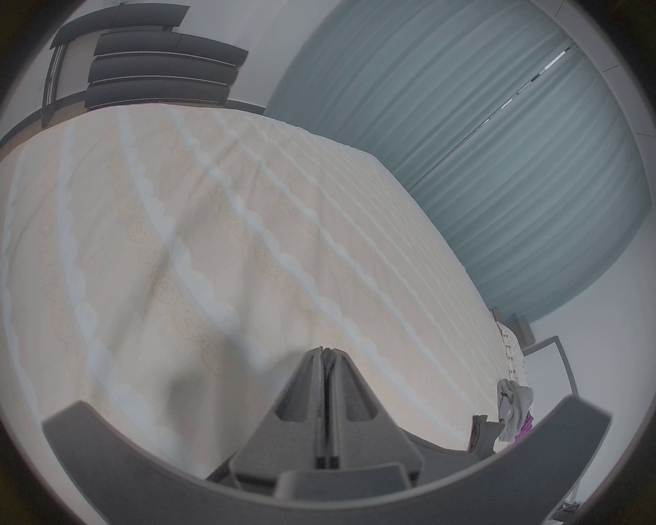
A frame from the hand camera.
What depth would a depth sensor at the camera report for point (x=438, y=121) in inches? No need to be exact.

37

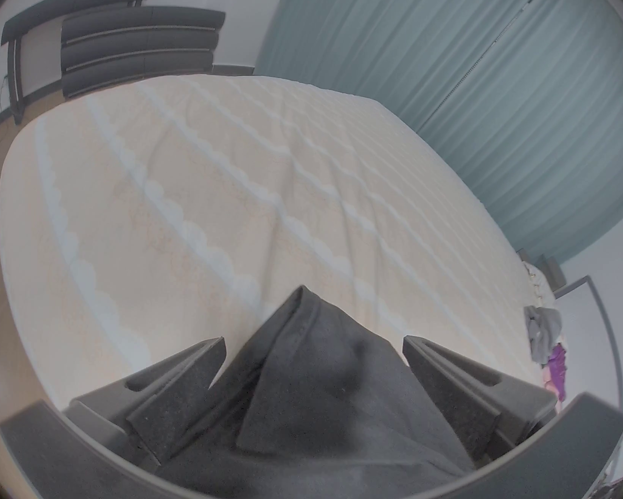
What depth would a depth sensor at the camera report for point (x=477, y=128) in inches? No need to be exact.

37

